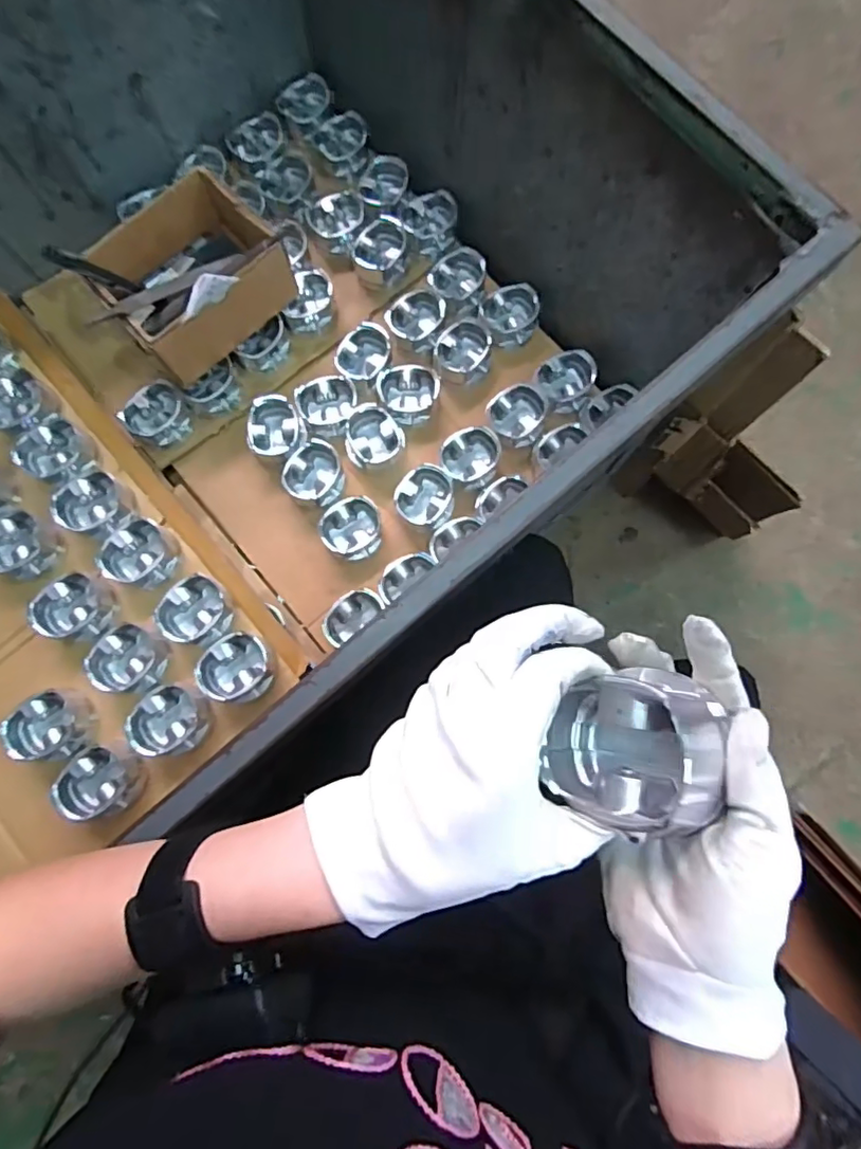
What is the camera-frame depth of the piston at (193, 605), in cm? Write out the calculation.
Edges: (154, 612), (233, 612)
Physical size parallel to the image plane ≈ 8.9 cm
Size in pixels = 233 − 154 = 79 px
Focal length ≈ 610 px
Distance from the camera = focal length × physical size / size in pixels = 610 × 8.9 / 79 = 68.7 cm
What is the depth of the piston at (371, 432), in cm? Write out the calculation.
Edges: (374, 404), (374, 467)
Physical size parallel to the image plane ≈ 8.1 cm
Size in pixels = 467 − 404 = 63 px
Distance from the camera = focal length × physical size / size in pixels = 610 × 8.1 / 63 = 78.4 cm
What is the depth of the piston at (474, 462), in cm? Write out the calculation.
Edges: (470, 427), (470, 489)
Physical size parallel to the image plane ≈ 7.9 cm
Size in pixels = 489 − 427 = 62 px
Distance from the camera = focal length × physical size / size in pixels = 610 × 7.9 / 62 = 77.7 cm
